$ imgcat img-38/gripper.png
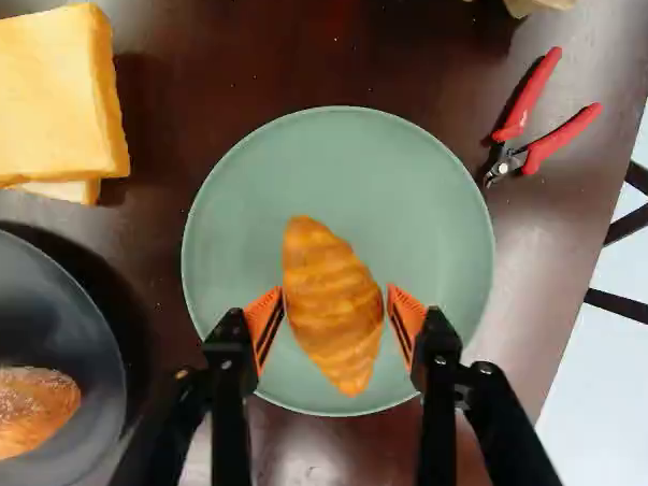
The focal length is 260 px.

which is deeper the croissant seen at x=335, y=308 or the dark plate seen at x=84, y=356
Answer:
the dark plate
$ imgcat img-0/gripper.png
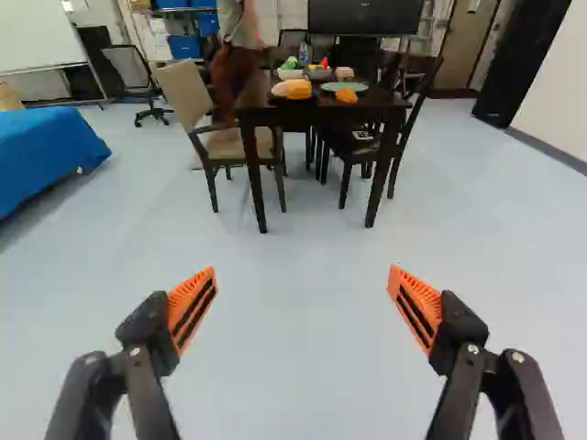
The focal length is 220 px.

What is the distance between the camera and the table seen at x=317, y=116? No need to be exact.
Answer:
982 millimetres
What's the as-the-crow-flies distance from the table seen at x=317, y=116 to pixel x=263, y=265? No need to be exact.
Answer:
804 millimetres
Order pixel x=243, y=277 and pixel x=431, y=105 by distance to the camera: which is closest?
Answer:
pixel x=243, y=277
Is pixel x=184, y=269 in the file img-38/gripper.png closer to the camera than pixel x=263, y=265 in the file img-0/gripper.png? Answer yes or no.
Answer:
yes
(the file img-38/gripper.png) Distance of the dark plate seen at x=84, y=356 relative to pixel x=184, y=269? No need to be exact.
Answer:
133 millimetres
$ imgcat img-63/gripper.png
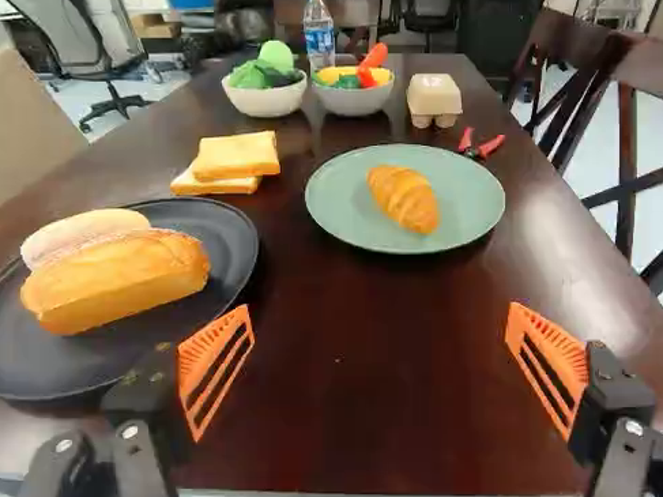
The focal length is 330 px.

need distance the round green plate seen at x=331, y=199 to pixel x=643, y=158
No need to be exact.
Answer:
2505 millimetres
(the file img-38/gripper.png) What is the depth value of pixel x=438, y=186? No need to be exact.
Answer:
210 millimetres
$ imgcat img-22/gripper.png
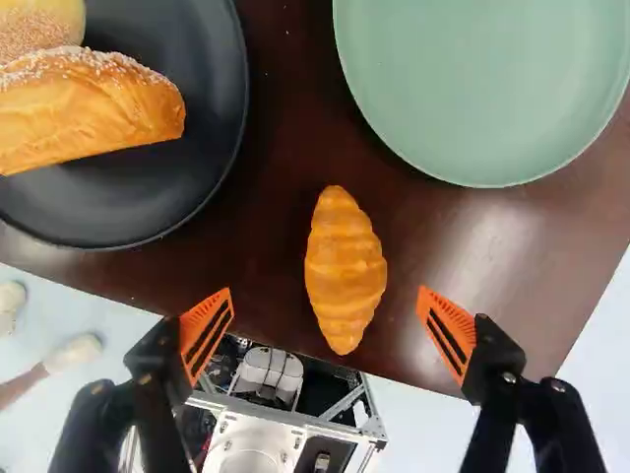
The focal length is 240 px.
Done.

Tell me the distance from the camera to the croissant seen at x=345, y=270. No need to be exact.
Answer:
175 millimetres
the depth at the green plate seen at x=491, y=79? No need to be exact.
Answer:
191 millimetres
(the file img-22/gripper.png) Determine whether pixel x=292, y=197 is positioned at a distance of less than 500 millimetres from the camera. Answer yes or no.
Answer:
yes
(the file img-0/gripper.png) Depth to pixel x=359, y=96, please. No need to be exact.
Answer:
1091 millimetres
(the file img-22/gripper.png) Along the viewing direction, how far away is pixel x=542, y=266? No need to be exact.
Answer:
233 millimetres
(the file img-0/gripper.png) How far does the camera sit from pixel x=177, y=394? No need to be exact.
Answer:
789 millimetres
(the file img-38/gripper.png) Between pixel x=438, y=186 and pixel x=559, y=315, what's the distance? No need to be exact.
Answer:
183 millimetres
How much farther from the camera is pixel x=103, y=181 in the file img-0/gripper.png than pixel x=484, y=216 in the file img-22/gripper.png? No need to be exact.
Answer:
1677 millimetres
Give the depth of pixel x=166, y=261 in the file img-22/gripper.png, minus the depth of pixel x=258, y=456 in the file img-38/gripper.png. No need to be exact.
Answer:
-34 millimetres
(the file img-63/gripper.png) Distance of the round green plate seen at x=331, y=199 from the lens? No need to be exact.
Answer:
434 millimetres
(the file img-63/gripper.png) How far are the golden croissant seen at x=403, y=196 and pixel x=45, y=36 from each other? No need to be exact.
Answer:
3243 millimetres
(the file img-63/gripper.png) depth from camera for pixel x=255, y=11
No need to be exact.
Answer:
2664 millimetres
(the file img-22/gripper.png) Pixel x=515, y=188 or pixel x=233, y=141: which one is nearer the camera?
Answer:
pixel x=233, y=141
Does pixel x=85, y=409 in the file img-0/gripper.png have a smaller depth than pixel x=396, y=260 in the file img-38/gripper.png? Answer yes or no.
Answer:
yes
